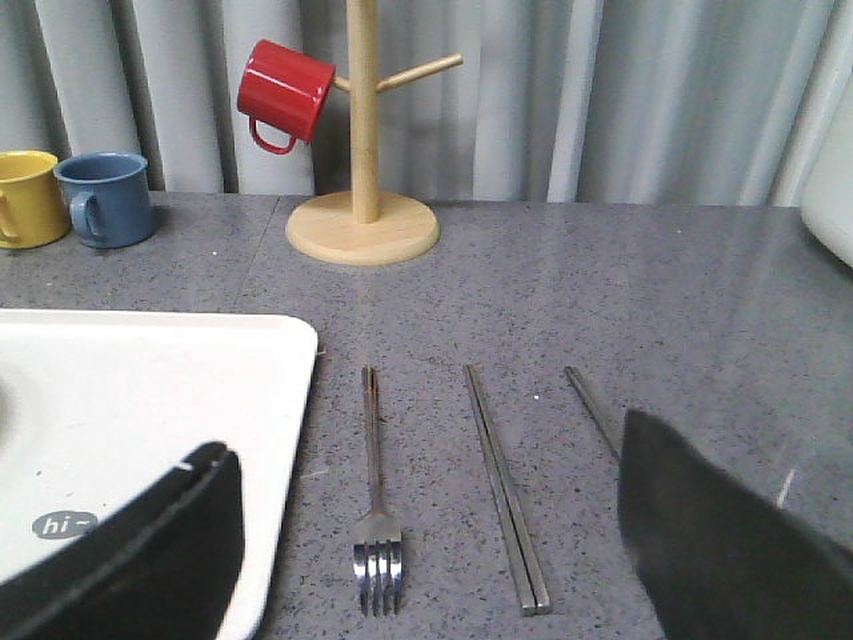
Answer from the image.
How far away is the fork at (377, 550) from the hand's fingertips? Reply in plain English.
The Euclidean distance from the gripper fingertips to the fork at (377, 550) is 23.9 cm.
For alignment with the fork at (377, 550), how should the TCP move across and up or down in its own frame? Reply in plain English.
In the gripper's frame, pointing the fingers straight at the fork at (377, 550) calls for a shift of 2.7 cm left and 16.4 cm down.
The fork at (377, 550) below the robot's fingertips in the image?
Yes.
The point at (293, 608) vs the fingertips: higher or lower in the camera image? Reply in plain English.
In the camera image, the point at (293, 608) appears lower than the fingertips.
